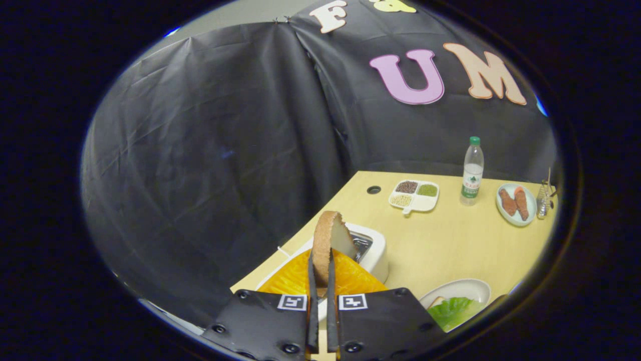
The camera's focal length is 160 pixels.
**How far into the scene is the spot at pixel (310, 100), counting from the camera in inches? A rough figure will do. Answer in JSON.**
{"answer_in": 30}

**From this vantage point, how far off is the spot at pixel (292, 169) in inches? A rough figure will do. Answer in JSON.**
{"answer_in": 32}

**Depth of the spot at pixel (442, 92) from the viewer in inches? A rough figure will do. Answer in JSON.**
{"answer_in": 18}

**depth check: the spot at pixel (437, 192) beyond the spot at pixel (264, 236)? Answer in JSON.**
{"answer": false}

